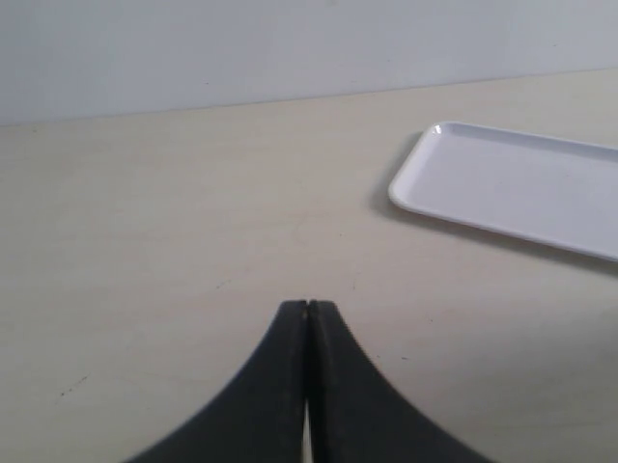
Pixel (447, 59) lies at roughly 67.7 cm from the camera.
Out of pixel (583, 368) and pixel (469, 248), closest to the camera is pixel (583, 368).
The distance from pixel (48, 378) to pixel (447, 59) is 60.9 cm.
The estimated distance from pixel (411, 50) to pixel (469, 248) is 36.2 cm.
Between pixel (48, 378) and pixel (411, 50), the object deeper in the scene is pixel (411, 50).
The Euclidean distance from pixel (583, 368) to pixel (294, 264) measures 21.1 cm.
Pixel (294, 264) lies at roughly 39.0 cm from the camera.
